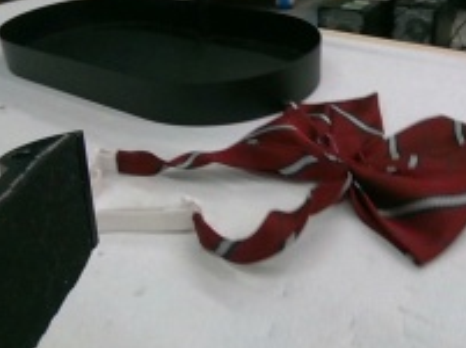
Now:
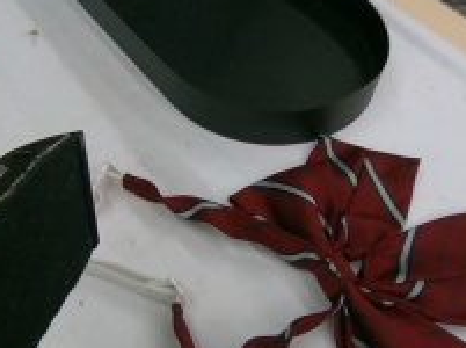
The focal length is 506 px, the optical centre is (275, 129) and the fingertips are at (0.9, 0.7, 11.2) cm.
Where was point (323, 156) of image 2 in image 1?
[293, 111]
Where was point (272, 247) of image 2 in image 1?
[271, 170]
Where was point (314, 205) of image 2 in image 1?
[299, 131]
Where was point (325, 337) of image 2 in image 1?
[346, 217]
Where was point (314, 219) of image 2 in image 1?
[302, 135]
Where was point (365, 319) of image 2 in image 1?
[377, 183]
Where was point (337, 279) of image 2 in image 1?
[339, 164]
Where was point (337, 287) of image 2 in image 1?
[341, 169]
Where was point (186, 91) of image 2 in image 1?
[159, 93]
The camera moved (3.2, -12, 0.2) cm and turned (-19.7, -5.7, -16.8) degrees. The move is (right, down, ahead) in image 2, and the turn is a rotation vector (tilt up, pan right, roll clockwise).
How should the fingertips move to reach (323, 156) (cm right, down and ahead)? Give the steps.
Same point in image 1: (293, 111)
Lens distortion: small
With the camera's turn undone = (293, 111) rotated by (19.7, 5.7, 16.8) degrees = (379, -57)
Parallax in y = -57 - 156 = -213 px
Pixels from centre = -57 - 129 = -186 px
Depth = (focal length × move down - pixels from centre × move ahead) / parallax = (506 × (-12) - (-186) × 0.2) / (-213) = (-6072 - (-37.2)) / (-213) = -6034.8 / (-213) = 28.3 cm
Right of the camera = (x - centre x) × depth / focal length = (323 - 275) × 28.3 / 506 = 2.7 cm
Down from the camera = (y - centre y) × depth / focal length = (156 - 129) × 28.3 / 506 = 1.5 cm
Offset = (right, down, depth) - fingertips = (2.7, 1.5, 28.3) - (0.9, 0.7, 11.2) = (1.8, 0.8, 17.1) cm
Between the fingers? no
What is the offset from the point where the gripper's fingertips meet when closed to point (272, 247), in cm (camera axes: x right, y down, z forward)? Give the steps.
Same point in image 1: (271, 170)
Lens distortion: small
With the camera's turn undone = (271, 170) rotated by (19.7, 5.7, 16.8) degrees = (336, 0)
Parallax in y = 0 - 247 = -247 px
Pixels from centre = 0 - 129 = -129 px
Depth = (focal length × move down - pixels from centre × move ahead) / parallax = (506 × (-12) - (-129) × 0.2) / (-247) = (-6072 - (-25.8)) / (-247) = -6046.2 / (-247) = 24.5 cm
Right of the camera = (x - centre x) × depth / focal length = (272 - 275) × 24.5 / 506 = -0.1 cm
Down from the camera = (y - centre y) × depth / focal length = (247 - 129) × 24.5 / 506 = 5.7 cm
Offset = (right, down, depth) - fingertips = (-0.1, 5.7, 24.5) - (0.9, 0.7, 11.2) = (-1.0, 5.0, 13.3) cm
Between the fingers? no
